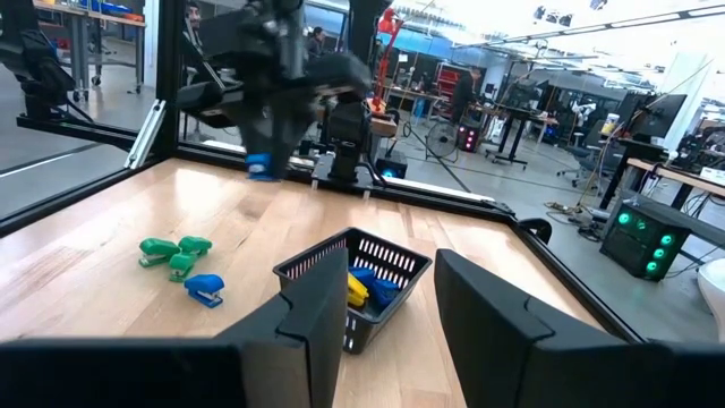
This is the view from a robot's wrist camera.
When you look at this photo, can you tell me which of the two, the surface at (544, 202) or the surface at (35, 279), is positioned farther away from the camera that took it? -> the surface at (544, 202)
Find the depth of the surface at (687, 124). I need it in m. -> 3.24 metres
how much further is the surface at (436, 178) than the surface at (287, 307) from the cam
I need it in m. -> 3.43 metres
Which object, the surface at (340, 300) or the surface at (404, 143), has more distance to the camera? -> the surface at (404, 143)
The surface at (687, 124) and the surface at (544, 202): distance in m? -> 1.34 metres
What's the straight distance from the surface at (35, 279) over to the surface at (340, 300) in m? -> 0.39 metres
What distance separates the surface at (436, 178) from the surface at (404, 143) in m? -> 1.07 metres
